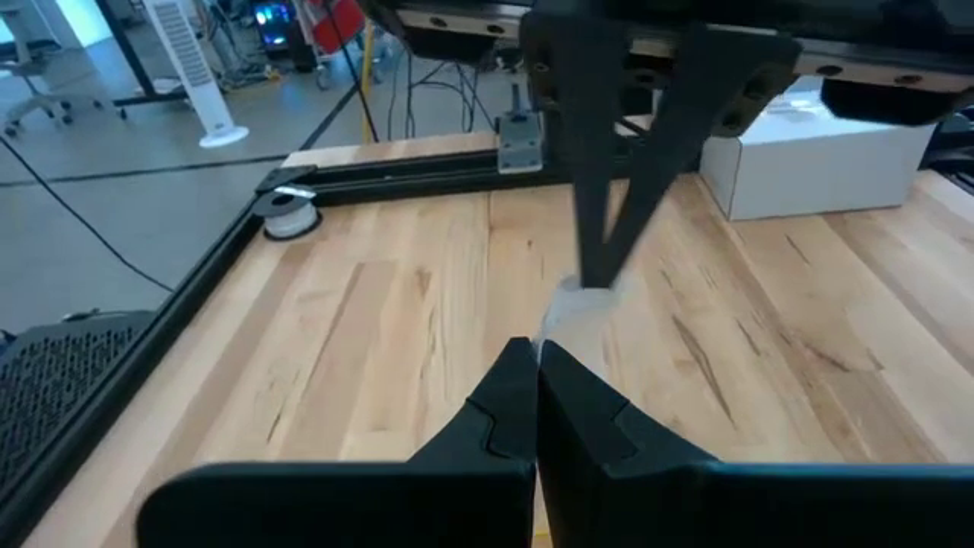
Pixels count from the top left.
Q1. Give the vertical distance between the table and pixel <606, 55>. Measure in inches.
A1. 9.2 inches

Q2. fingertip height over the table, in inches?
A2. 7.4 inches

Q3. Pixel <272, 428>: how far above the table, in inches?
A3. 0.0 inches

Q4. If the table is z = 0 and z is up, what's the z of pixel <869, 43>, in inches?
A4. 8.9 inches

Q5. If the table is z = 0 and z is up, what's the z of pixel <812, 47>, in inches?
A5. 8.9 inches

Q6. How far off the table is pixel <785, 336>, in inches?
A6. 0.0 inches

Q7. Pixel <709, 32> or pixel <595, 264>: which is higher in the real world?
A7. Pixel <709, 32>

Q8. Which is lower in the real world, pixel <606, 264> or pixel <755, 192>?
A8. Pixel <755, 192>

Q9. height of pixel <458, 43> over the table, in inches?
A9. 9.0 inches

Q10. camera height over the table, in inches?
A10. 10.7 inches

